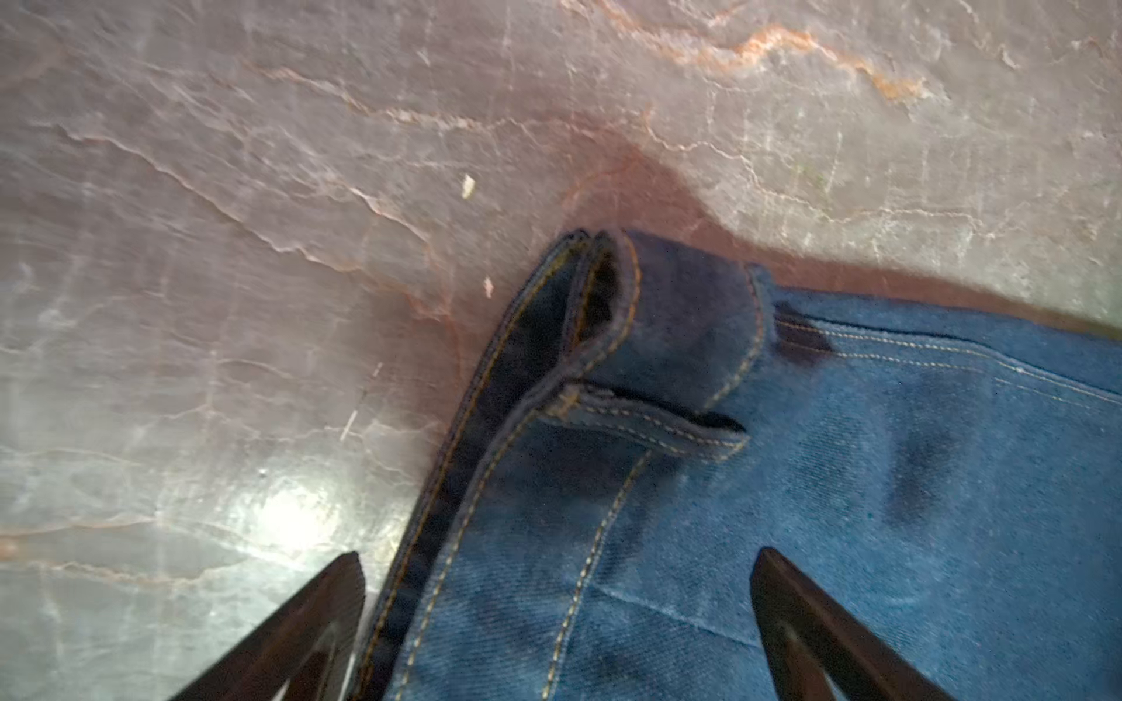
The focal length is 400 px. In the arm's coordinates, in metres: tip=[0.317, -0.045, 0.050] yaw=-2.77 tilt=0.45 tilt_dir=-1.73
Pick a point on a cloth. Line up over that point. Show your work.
Cloth: at (621, 531)
Spot straight below the gripper: (523, 496)
Offset right in the image ≈ 0.030 m
Offset up in the image ≈ -0.008 m
Image right, in the arm's axes = (cos(yaw), sin(yaw)) = (cos(-2.77), sin(-2.77)) = (-0.932, -0.363)
Image up, in the arm's axes = (-sin(yaw), cos(yaw)) = (0.363, -0.932)
Move = offset right × image right + offset up × image up = 0.030 × (-0.932, -0.363) + (-0.008) × (0.363, -0.932) = (-0.031, -0.003) m
Target = tip + move = (0.317, -0.045) + (-0.031, -0.003) = (0.286, -0.048) m
Length of the move = √((-0.031)² + (-0.003)²) = 0.031 m
Already lined up (within 0.02 m)? 0.031 ≥ 0.02, so no
